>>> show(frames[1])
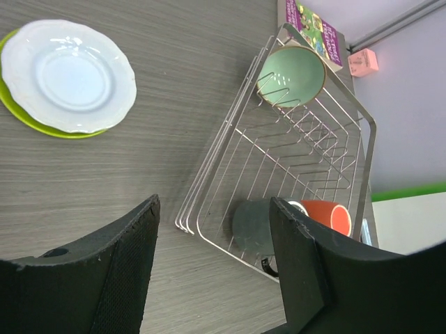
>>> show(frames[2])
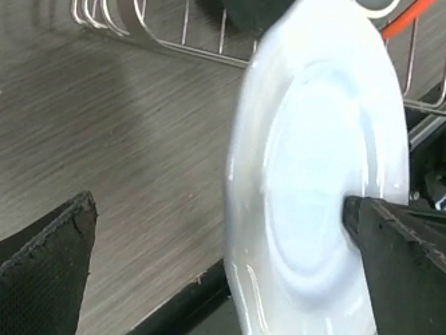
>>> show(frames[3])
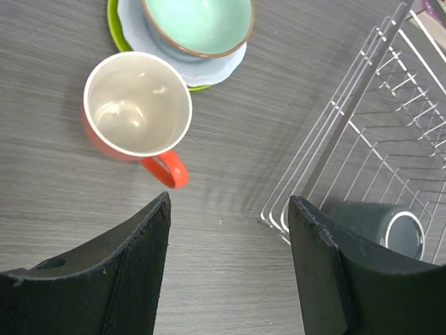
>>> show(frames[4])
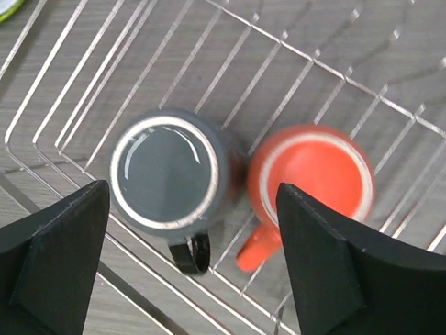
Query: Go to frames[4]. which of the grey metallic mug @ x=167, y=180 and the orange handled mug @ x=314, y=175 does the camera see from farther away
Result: grey metallic mug
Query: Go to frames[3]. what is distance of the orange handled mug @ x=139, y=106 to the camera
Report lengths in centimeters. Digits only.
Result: 35.0
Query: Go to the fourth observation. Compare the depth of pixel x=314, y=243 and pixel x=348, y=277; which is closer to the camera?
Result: pixel x=348, y=277
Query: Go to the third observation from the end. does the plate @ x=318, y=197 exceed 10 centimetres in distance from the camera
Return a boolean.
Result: true
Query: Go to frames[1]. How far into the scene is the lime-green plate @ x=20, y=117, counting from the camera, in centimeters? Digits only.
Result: 30.2
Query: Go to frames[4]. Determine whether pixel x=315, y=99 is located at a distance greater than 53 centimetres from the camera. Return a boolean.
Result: false
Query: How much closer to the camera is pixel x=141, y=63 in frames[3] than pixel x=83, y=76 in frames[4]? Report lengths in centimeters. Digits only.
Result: 8.6
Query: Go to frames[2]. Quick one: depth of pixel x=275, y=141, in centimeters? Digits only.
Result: 17.1
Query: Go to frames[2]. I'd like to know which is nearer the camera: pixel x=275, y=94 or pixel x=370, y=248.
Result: pixel x=370, y=248
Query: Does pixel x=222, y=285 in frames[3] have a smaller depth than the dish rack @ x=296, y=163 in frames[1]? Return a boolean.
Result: true
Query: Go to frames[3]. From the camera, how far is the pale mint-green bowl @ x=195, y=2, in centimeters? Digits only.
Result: 37.0
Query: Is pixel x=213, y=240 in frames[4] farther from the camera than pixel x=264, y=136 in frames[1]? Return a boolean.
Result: false
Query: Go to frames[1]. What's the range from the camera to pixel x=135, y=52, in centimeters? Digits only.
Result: 41.7
